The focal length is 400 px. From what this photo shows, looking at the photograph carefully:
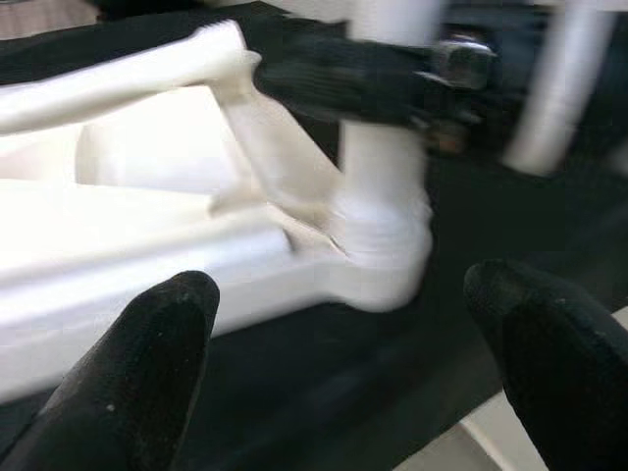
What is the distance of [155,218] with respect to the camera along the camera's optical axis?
0.730ft

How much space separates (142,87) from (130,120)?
0.037 m

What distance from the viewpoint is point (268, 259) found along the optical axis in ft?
0.632

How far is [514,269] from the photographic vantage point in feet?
0.282

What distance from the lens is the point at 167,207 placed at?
8.90 inches

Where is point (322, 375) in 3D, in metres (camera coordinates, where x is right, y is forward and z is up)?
(0.002, 0.186, -0.065)

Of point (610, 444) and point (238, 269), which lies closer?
point (610, 444)

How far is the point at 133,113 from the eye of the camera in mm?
339

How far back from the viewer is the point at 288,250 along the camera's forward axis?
199mm

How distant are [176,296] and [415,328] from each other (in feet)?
0.510

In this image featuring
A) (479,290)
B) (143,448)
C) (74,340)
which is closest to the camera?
(143,448)

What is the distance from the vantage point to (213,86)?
370 mm

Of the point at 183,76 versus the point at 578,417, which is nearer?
the point at 578,417

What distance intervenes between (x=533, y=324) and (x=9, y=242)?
9.63 inches

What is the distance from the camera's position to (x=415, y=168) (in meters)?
0.175

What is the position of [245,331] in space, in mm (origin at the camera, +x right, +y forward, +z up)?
(-36, 200, -48)

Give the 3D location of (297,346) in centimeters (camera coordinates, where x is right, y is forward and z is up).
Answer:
(-1.0, 19.6, -5.5)

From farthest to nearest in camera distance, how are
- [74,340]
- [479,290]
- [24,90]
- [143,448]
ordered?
[24,90], [74,340], [479,290], [143,448]

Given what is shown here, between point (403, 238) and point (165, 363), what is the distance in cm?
15.0

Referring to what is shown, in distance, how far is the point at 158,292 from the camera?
7.8 centimetres

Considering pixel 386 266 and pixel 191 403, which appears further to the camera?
pixel 386 266

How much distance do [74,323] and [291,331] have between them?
0.096 meters

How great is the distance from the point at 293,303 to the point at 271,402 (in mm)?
51
